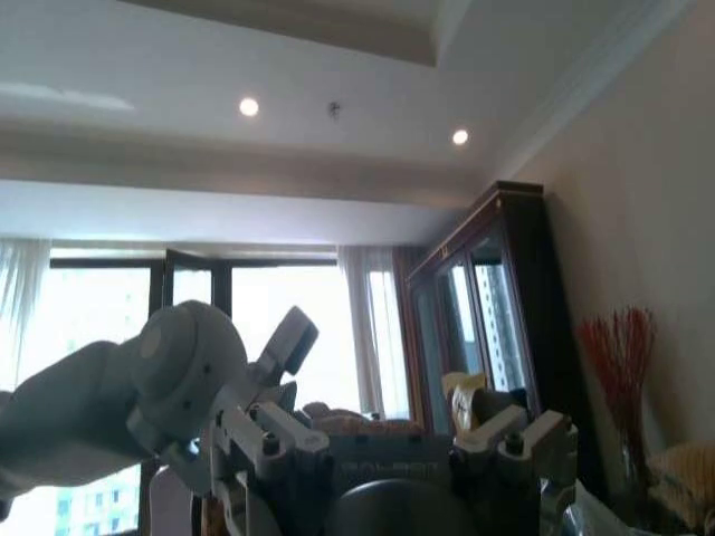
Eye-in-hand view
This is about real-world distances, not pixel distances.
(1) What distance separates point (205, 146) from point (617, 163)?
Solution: 8.8 feet
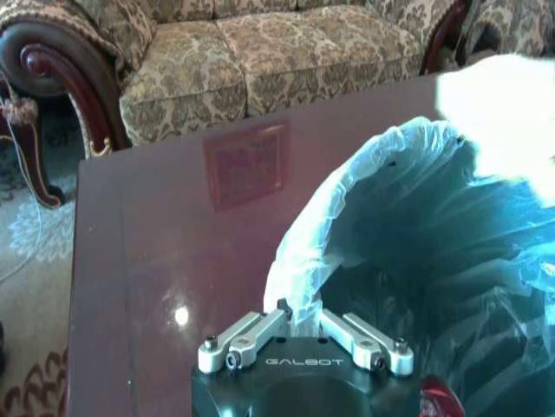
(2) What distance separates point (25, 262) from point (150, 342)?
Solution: 3.6 feet
